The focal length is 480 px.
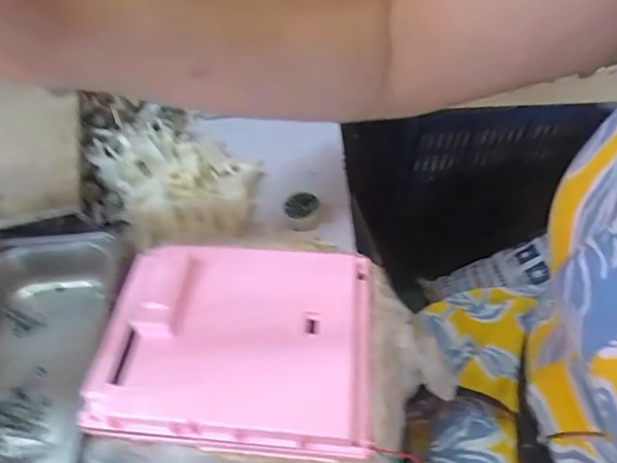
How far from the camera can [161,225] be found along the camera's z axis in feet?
1.301

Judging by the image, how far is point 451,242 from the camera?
3.856 ft

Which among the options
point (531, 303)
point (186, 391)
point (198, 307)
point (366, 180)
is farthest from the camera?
point (366, 180)

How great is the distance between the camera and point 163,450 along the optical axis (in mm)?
274

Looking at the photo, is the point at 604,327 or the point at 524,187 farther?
the point at 524,187

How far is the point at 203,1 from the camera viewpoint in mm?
267

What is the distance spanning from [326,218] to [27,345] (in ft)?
0.821

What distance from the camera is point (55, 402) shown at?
0.320 metres

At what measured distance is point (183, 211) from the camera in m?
0.401

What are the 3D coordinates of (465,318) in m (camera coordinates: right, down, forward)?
(0.135, 0.074, 0.420)

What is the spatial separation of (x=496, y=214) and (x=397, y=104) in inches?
35.01

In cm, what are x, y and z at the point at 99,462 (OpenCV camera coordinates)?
(-11.7, 12.9, 26.7)

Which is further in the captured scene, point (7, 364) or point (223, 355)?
point (7, 364)

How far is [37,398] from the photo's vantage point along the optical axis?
0.320 metres

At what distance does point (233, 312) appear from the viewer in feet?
0.982

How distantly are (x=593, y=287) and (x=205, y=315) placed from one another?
207 millimetres

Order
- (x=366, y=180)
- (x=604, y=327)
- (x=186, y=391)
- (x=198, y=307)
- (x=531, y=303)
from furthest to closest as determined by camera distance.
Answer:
(x=366, y=180) > (x=531, y=303) > (x=198, y=307) > (x=186, y=391) > (x=604, y=327)

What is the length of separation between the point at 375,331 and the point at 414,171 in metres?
0.802

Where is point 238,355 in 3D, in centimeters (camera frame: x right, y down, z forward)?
(-4.1, 7.2, 28.2)

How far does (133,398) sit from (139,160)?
23.1 cm

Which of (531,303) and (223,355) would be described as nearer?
(223,355)

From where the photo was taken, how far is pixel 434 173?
1.076m
